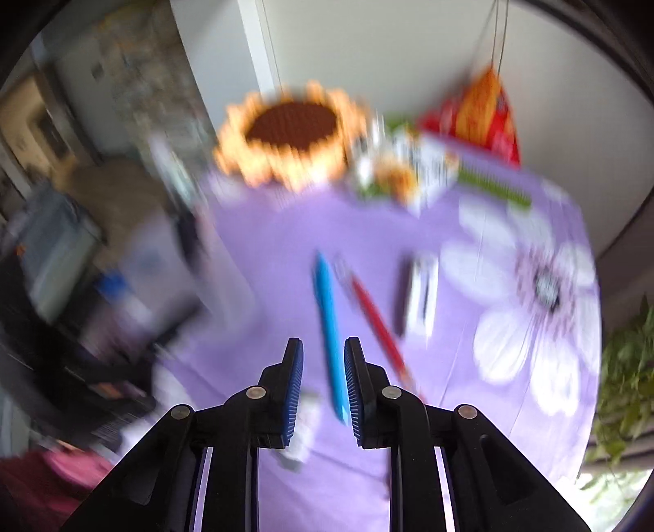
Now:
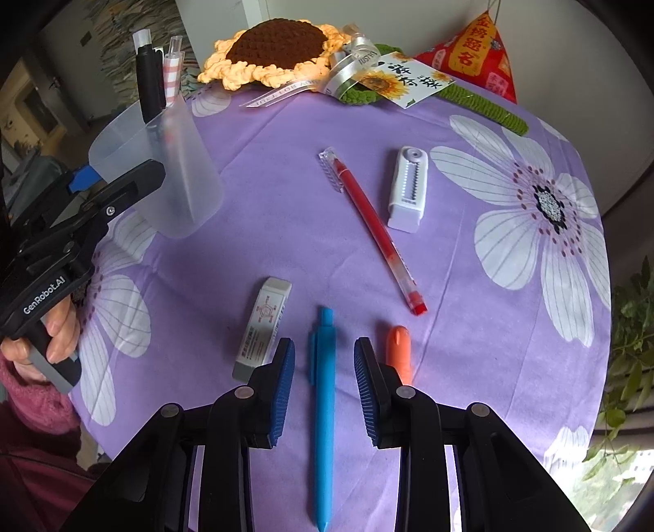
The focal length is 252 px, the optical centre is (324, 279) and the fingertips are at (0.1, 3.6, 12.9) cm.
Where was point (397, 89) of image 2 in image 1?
[410, 183]
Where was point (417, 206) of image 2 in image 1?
[427, 326]
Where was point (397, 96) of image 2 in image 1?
[411, 193]
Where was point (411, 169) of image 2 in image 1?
[423, 282]
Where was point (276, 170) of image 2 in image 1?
[298, 281]
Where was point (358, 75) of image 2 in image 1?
[374, 173]
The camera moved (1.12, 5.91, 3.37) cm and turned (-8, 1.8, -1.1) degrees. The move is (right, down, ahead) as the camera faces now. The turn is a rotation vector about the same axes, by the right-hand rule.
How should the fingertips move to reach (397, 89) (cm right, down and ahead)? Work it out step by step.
Match in image 1: (410, 183)
Lens distortion: too large to triangulate
Depth ≈ 19.3 cm
Right of the camera ≈ 7.3 cm
Down from the camera ≈ -19.2 cm
Offset = (right, down, depth) - fingertips = (7.3, -19.2, 19.3) - (0.1, 3.6, 12.9) = (7.2, -22.8, 6.4) cm
Between the fingers? no
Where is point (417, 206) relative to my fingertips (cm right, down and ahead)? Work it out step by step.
Match in image 1: (427, 326)
Lens distortion: too large to triangulate
Depth ≈ 15.3 cm
Right of the camera ≈ 6.1 cm
Down from the camera ≈ -4.8 cm
Offset = (right, down, depth) - fingertips = (6.1, -4.8, 15.3) - (0.1, 3.6, 12.9) = (6.0, -8.4, 2.4) cm
Between the fingers? no
